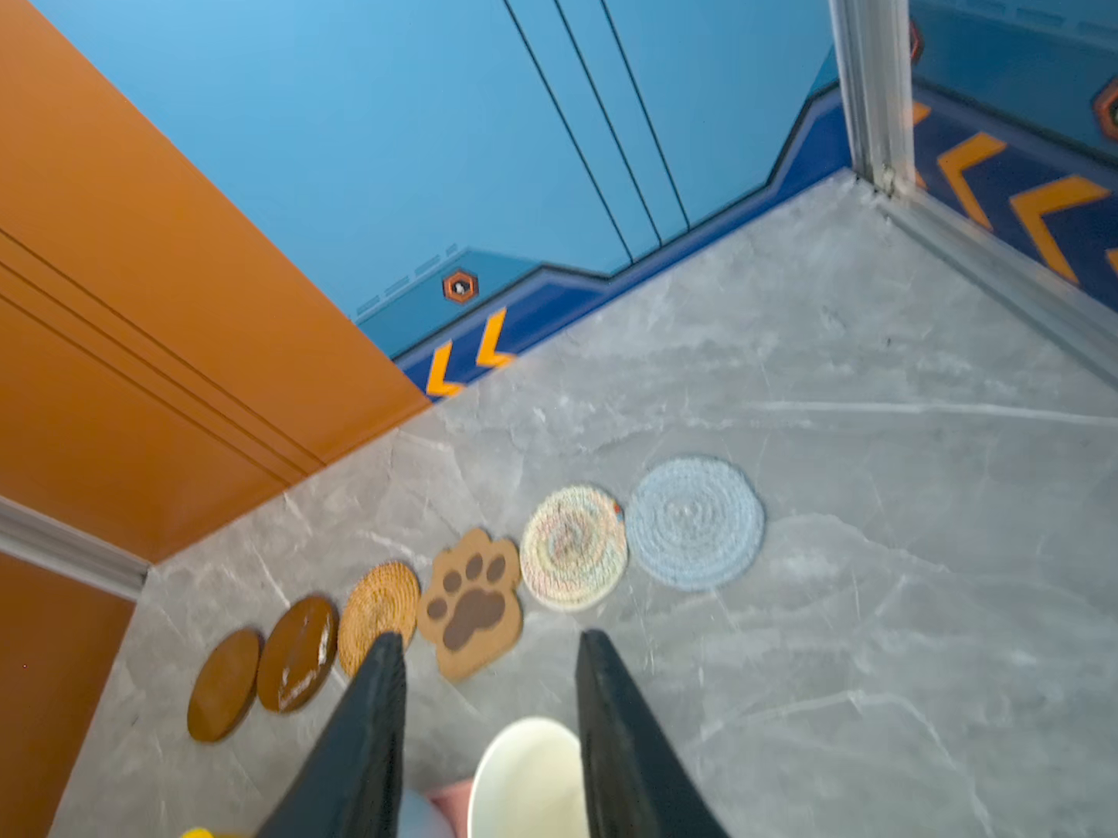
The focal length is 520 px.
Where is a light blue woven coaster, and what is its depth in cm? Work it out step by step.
Pixel: (694, 517)
Opposite edges: (658, 466), (730, 580)
Apparent size = √((730 - 658)² + (580 - 466)²) = 135 px
Physical size ≈ 10.2 cm
Depth = focal length · physical size / apparent size = 520 · 10.2 / 135 = 39.3 cm
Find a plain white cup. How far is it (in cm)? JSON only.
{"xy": [529, 775], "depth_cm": 30.2}
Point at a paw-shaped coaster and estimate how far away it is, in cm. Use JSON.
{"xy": [467, 608], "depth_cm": 47.9}
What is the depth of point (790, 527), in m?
0.380
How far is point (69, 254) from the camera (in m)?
0.545
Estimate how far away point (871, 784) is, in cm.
28.5
